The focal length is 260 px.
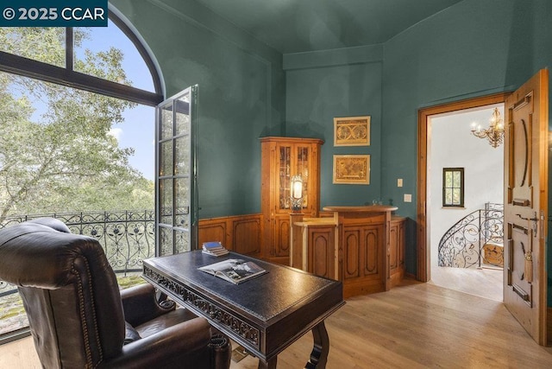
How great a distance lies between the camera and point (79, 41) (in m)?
2.76

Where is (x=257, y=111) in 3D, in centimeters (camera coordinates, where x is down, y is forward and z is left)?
(-123, 438, 31)

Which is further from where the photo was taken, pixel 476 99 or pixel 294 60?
pixel 294 60

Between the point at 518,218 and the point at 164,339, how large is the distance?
10.6ft

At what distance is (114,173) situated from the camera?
5277 mm

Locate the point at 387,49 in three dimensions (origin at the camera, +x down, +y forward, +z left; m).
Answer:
(-2.19, 4.21, -1.82)

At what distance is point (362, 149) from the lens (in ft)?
14.4

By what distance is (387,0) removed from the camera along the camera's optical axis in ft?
11.0

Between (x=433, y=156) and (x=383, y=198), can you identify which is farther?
(x=433, y=156)

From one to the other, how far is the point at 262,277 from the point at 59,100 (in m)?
5.02

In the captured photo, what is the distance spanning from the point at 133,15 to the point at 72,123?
2.85 meters

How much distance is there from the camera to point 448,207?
751 centimetres

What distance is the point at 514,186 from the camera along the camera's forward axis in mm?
2691

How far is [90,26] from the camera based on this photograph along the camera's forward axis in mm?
2562

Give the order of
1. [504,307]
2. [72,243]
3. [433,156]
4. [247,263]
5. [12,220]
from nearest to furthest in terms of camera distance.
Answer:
[72,243] < [247,263] < [504,307] < [12,220] < [433,156]

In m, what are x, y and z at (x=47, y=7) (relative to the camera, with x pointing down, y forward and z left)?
(-1.64, 2.40, 2.12)

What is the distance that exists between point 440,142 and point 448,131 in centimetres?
36

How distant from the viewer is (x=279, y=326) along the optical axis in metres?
1.08

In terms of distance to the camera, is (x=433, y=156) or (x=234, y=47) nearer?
(x=234, y=47)

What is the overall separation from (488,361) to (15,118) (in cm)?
642

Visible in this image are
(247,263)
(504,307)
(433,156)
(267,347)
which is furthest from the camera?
(433,156)

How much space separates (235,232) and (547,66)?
4.08 metres

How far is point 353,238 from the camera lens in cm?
317
